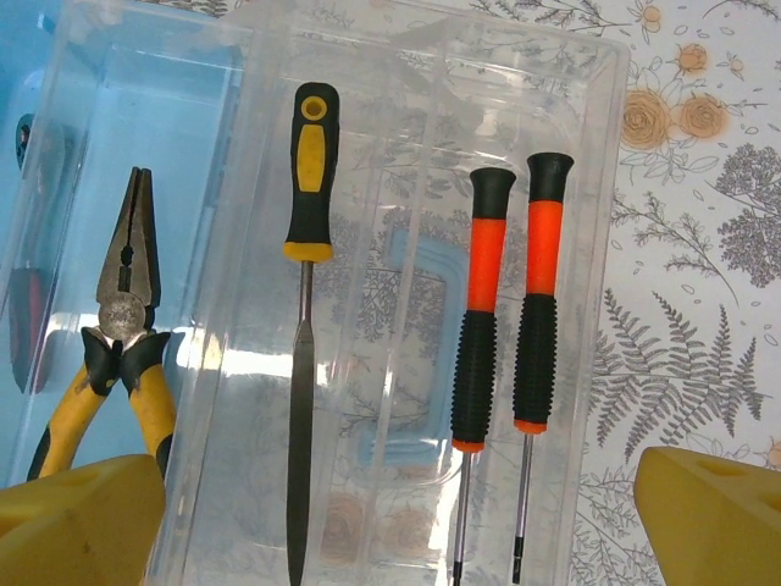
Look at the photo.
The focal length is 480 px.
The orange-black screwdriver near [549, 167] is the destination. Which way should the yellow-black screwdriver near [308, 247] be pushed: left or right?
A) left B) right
B) right
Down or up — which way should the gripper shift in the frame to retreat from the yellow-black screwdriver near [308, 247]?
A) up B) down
B) down
